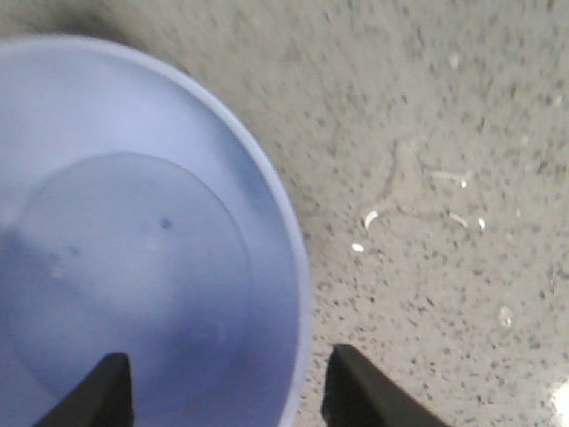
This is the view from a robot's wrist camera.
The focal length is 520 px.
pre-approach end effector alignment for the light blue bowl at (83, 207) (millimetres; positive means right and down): [-58, -12]
